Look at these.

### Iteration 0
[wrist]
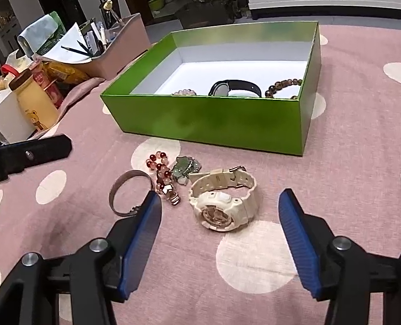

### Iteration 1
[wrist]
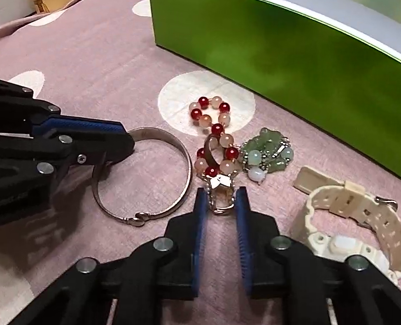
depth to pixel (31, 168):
8.1 centimeters
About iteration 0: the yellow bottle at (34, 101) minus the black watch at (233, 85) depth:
11.3 centimeters

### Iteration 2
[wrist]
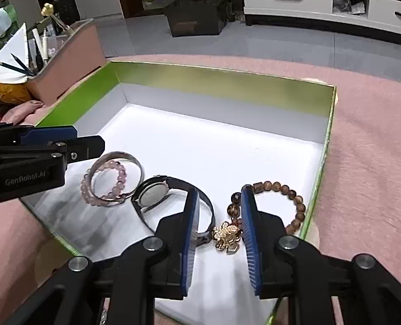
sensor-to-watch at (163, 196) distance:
23.2 centimeters
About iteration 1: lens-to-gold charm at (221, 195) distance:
13.8 centimeters

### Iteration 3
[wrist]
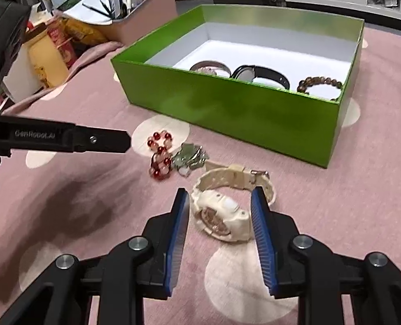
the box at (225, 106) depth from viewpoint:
23.0 centimeters

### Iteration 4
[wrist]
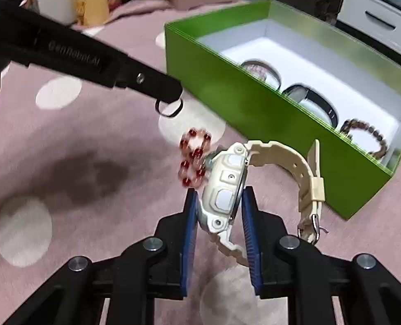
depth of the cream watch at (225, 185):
11.3 centimeters
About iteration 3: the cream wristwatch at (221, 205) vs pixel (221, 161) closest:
the cream wristwatch at (221, 205)
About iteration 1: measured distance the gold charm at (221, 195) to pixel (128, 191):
5.4 centimeters
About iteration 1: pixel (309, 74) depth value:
13.7 centimeters
